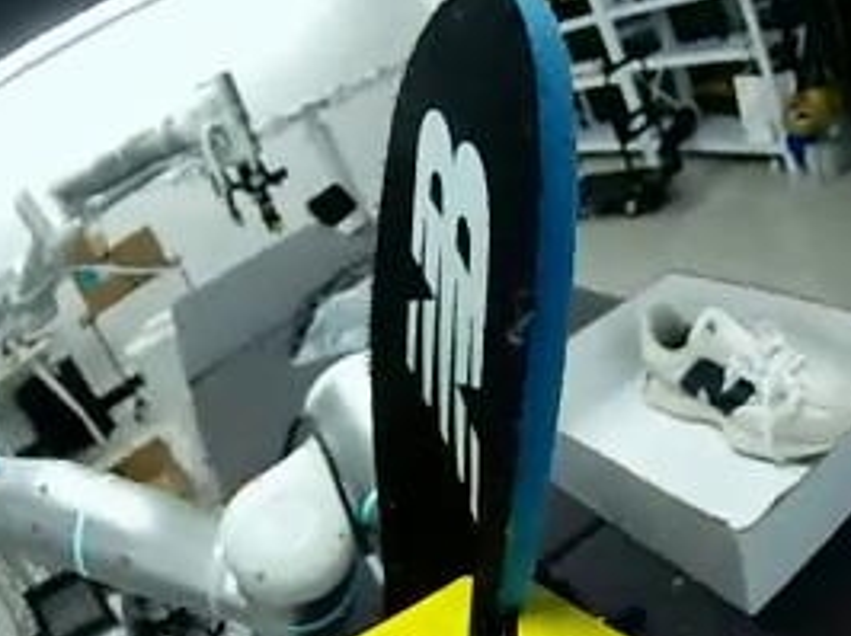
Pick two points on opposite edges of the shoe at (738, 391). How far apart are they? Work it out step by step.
Actual span: about 11.5 cm
Edges: (719, 429), (770, 329)
Span in the image = sqrt((770 - 719)^2 + (429 - 329)^2) = 112 px
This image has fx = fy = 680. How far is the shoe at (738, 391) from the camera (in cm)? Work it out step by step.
Distance from the camera = focal length * actual span / span in the image = 680 * 11.5 / 112 = 69.8 cm
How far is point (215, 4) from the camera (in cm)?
395.6
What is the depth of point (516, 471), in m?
0.093
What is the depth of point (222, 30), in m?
4.017
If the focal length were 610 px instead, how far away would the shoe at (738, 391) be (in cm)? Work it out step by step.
Distance from the camera = focal length * actual span / span in the image = 610 * 11.5 / 112 = 62.6 cm
